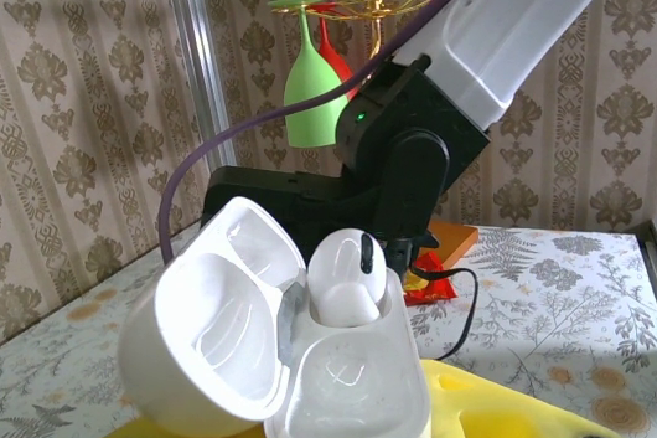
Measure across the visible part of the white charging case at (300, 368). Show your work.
Actual span ≈ 3.8 cm
Endpoints: (144, 291), (429, 432)
Apparent span = √((429 − 144)² + (432 − 291)²) = 318 px
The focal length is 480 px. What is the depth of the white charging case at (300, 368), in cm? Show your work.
Distance = focal length × actual span ÷ apparent span = 480 × 3.8 ÷ 318 = 5.7 cm
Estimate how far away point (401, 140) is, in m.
0.236
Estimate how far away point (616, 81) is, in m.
0.644
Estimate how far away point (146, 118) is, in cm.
78.0
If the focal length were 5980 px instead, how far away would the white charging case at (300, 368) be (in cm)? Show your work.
Distance = focal length × actual span ÷ apparent span = 5980 × 3.8 ÷ 318 = 71.5 cm
